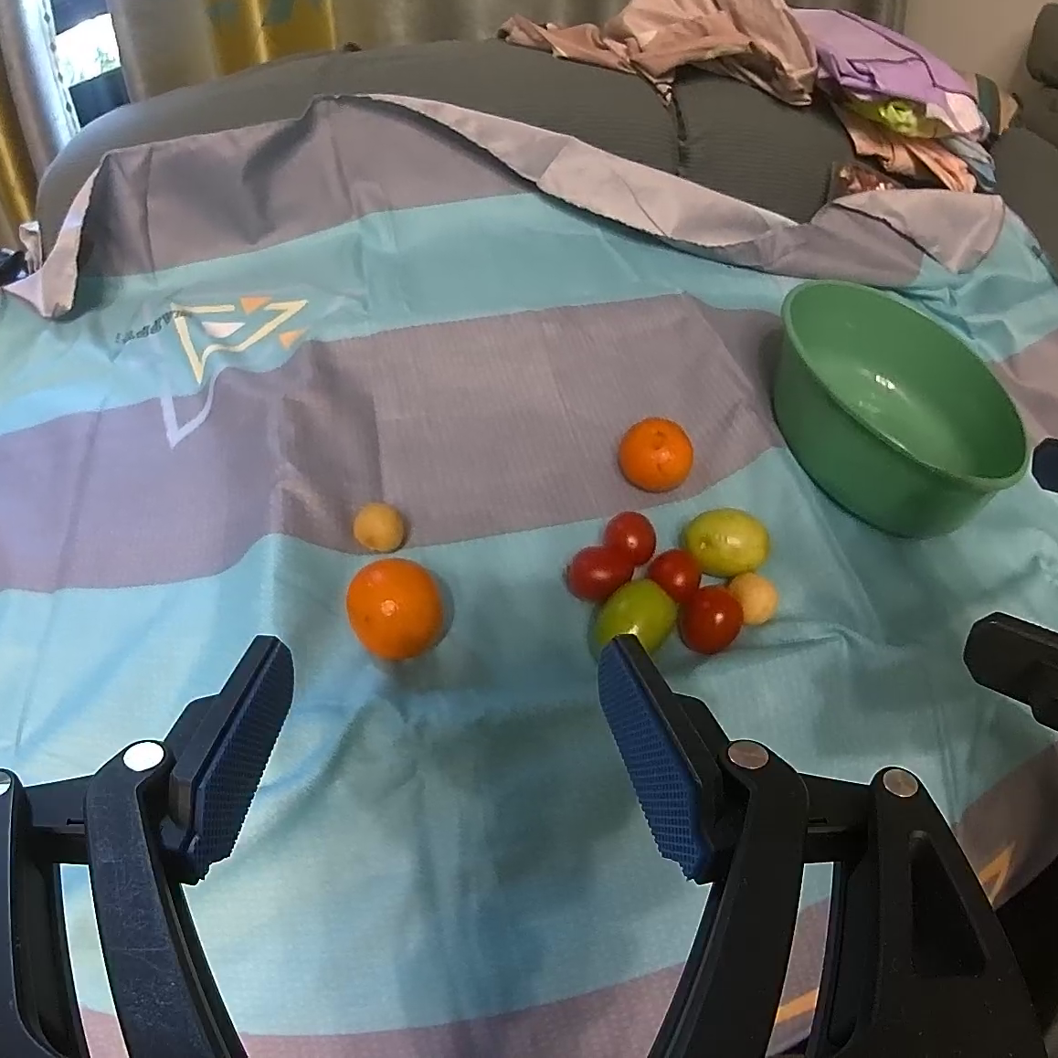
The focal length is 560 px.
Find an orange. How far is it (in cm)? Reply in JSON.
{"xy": [395, 606], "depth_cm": 23.4}
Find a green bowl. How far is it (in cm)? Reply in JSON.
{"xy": [897, 420], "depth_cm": 33.5}
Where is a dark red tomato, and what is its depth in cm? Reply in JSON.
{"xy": [714, 614], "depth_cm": 23.4}
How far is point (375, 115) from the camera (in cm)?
47.1
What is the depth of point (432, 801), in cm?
20.0
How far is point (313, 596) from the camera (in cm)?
26.1
